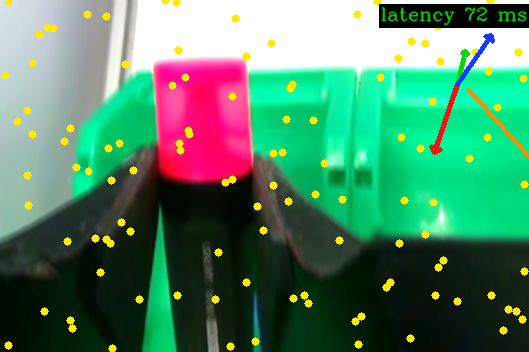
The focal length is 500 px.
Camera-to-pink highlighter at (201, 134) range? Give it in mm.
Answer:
Around 135 mm
